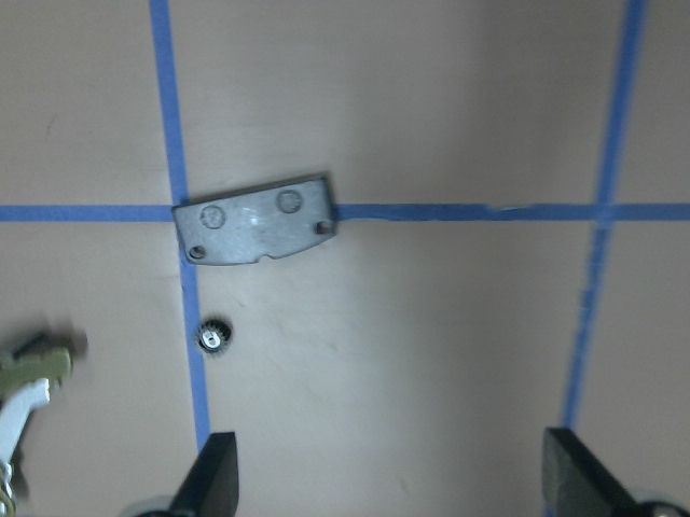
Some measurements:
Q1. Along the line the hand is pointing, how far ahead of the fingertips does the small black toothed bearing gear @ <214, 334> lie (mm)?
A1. Looking down the gripper's axis, the fingertips are behind the small black toothed bearing gear @ <214, 334> by 147 mm.

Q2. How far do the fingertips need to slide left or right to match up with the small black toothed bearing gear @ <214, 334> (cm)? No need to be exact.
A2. The side-to-side move that centers the gripper on the small black toothed bearing gear @ <214, 334> is 10 cm to the left.

